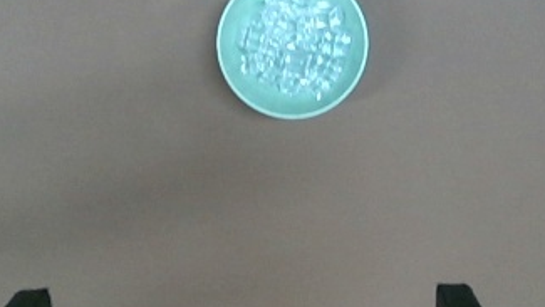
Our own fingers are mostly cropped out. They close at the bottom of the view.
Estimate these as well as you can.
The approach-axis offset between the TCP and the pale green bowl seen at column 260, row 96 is 44.3 centimeters.
